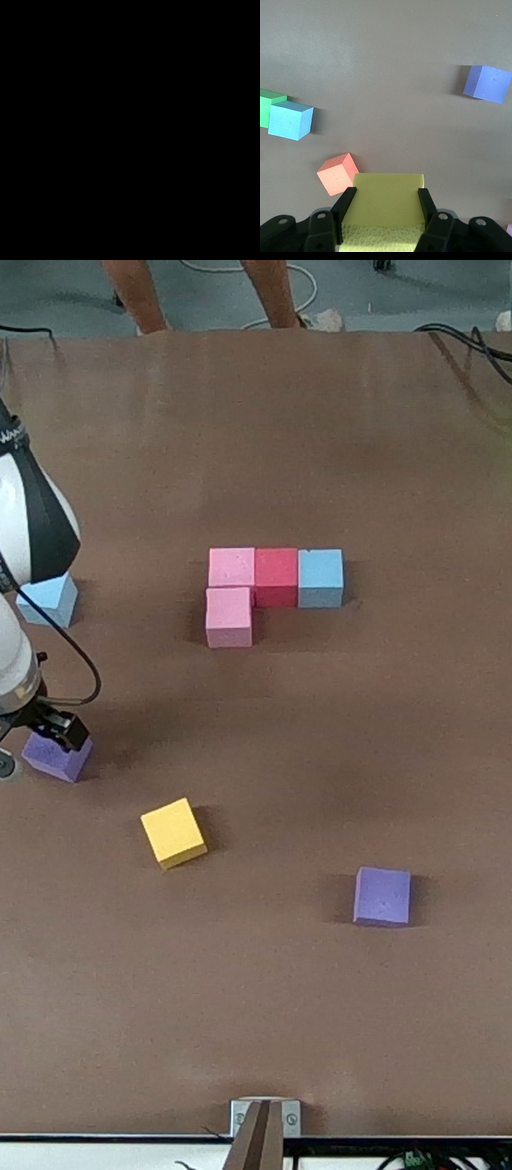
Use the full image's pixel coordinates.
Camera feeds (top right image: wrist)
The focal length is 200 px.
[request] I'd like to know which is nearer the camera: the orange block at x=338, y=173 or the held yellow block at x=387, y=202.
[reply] The held yellow block
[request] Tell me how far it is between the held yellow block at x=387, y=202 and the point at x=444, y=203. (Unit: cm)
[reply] 41.4 cm
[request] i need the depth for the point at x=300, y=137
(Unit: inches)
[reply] 16.6 in
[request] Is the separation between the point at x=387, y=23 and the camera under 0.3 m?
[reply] No
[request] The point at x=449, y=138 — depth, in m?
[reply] 0.461 m
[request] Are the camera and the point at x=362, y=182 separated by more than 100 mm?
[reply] Yes
